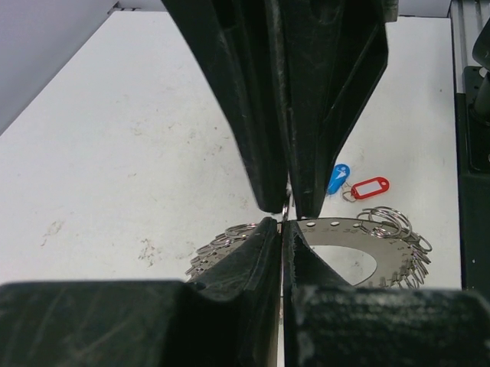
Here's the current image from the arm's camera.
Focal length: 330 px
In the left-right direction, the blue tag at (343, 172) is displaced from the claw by 6.7cm to the right.
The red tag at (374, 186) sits 27.9cm from the gripper's fingertips.
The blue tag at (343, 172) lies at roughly 42.2cm from the camera.
